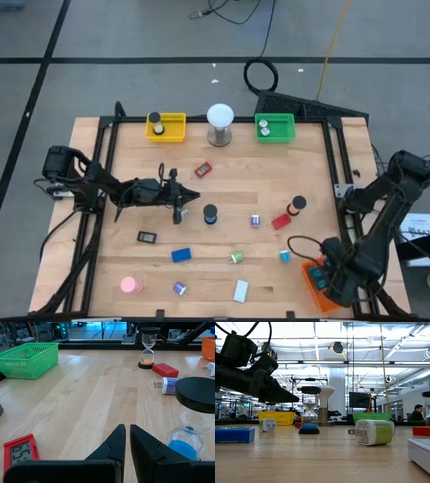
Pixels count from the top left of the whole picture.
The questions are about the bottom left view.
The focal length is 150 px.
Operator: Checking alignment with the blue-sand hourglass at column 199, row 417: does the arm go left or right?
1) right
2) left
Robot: 1) right
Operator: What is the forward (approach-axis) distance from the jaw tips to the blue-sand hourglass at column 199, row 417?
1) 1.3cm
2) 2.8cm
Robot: 1) 1.3cm
